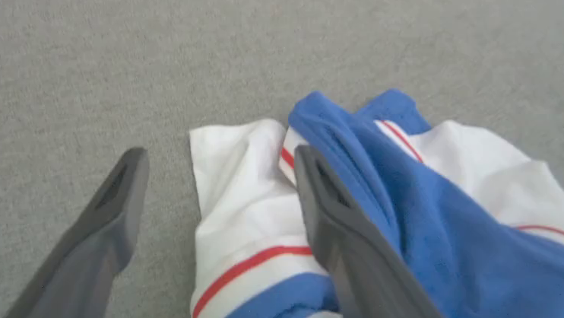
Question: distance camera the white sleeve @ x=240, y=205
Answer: ~166 millimeters.

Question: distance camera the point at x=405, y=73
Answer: ~262 millimeters.

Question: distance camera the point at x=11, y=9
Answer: ~187 millimeters.

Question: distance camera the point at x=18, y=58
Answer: ~176 millimeters.

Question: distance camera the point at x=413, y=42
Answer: ~279 millimeters.

